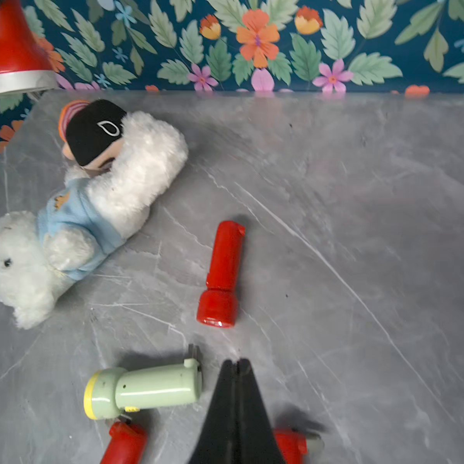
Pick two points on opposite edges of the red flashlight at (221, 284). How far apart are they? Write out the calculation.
Actual size ≈ 12.1 cm
Edge pixels: (214, 325), (233, 221)
Apparent size = sqrt((233 - 214)^2 + (325 - 221)^2) = 106 px
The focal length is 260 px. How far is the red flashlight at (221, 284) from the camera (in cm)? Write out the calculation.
Distance = focal length * actual size / apparent size = 260 * 12.1 / 106 = 29.7 cm
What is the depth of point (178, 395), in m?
0.269
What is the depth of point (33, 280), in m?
0.316
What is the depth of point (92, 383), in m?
0.281
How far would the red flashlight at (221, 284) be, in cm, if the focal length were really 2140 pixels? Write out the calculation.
Distance = focal length * actual size / apparent size = 2140 * 12.1 / 106 = 244.3 cm
